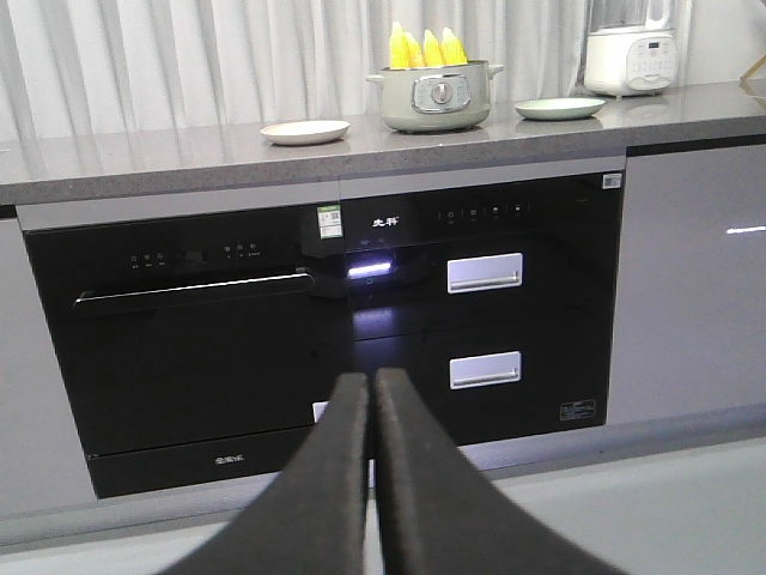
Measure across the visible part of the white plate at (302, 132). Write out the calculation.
Physical size ≈ 16.9 cm
Edge pixels: (265, 136), (346, 129)
Apparent size = √((346 − 265)² + (136 − 129)²) = 81 px
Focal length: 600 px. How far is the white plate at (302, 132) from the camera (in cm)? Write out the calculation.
Depth = focal length × physical size ÷ apparent size = 600 × 16.9 ÷ 81 = 125.2 cm
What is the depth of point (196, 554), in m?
0.062
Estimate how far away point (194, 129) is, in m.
1.612
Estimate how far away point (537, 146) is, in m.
1.163
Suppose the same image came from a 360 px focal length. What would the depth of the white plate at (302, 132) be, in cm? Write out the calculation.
Depth = focal length × physical size ÷ apparent size = 360 × 16.9 ÷ 81 = 75.1 cm
